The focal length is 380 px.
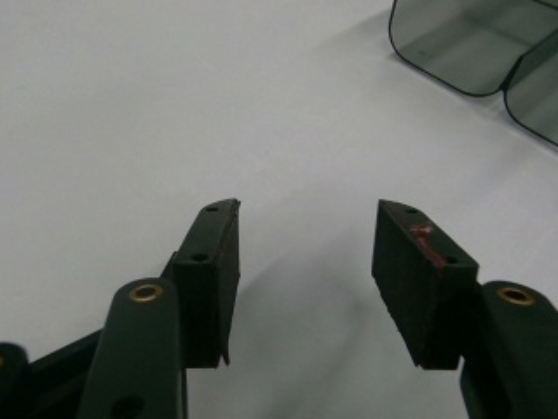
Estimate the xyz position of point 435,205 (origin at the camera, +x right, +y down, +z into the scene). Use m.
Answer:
(0.077, -0.002, 0.189)

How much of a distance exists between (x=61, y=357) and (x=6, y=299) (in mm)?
92

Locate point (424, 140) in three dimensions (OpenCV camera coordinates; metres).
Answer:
(0.081, -0.039, 0.213)

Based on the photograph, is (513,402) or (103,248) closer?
(513,402)

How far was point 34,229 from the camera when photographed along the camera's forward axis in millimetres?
154

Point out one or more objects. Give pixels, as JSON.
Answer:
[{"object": "box", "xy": [530, 60]}]

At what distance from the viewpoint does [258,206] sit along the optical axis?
0.18 m

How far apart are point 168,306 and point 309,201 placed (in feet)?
0.40

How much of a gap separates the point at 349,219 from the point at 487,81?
0.14 m

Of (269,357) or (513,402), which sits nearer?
(513,402)

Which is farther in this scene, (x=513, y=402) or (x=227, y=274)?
(x=227, y=274)

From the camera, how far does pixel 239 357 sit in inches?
5.50

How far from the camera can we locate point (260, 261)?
0.539ft

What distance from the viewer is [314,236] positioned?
174 mm

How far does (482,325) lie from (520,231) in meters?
0.14

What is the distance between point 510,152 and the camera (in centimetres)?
21.1

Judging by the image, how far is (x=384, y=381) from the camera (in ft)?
0.47

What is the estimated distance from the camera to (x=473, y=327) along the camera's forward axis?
0.245 ft
